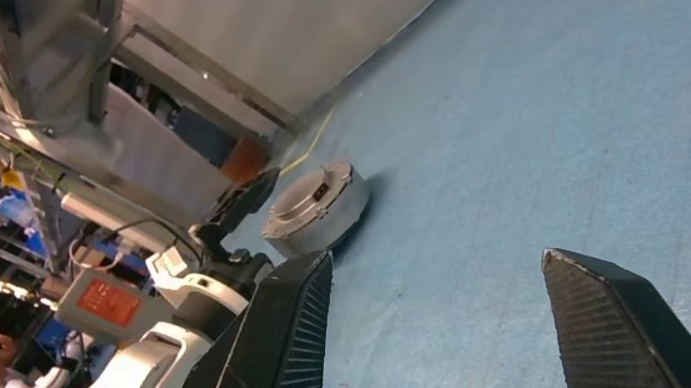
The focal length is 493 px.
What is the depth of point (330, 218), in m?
0.42
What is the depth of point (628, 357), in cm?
7.0
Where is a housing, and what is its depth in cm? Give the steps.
Pixel: (316, 206)
Edge pixels: (277, 250), (357, 170)
Apparent span = √((357 − 277)² + (250 − 170)²) = 113 px
Actual span ≈ 10.0 cm
Distance = focal length × actual span ÷ apparent span = 493 × 10.0 ÷ 113 = 43.6 cm
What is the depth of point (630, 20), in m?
0.29
